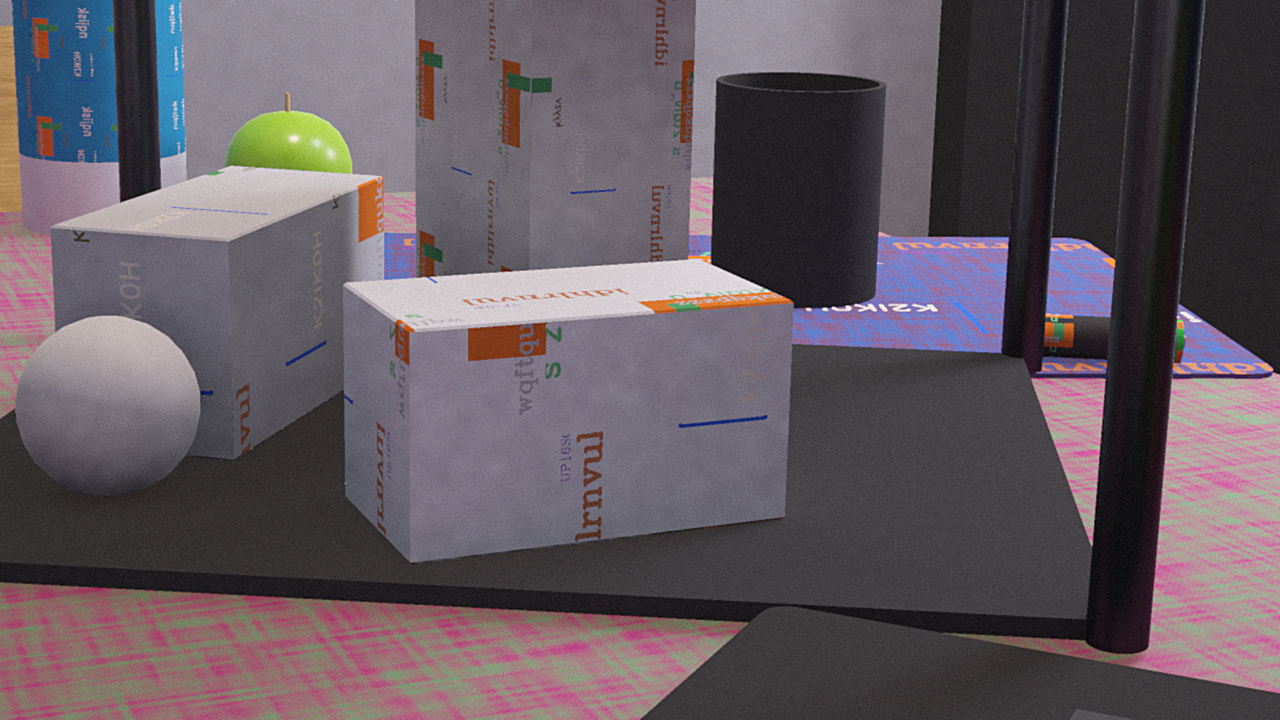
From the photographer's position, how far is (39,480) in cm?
68.8

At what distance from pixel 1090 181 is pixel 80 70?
224.6 cm

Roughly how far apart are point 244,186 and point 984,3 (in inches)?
91.53

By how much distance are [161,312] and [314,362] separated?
0.260 feet

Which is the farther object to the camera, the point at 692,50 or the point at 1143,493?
the point at 692,50

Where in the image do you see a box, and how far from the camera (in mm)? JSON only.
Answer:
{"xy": [564, 405], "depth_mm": 626}

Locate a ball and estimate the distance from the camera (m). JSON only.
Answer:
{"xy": [107, 406], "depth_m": 0.643}

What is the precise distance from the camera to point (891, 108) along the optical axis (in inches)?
144.69

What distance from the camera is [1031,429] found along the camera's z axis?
2.538ft

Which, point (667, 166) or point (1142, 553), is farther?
point (667, 166)

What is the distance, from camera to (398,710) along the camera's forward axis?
21.18 inches

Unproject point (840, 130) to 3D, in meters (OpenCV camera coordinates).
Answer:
(0.092, -0.105, 0.970)

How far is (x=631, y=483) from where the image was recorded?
2.103ft

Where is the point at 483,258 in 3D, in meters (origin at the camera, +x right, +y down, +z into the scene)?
(-0.056, -0.036, 0.760)

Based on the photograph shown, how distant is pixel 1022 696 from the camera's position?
52.6 centimetres

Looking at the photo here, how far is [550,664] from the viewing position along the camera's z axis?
1.869 feet

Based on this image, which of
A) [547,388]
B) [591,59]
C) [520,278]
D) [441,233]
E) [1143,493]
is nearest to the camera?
[1143,493]

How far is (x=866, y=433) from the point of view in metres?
0.763

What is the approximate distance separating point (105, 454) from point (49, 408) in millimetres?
22
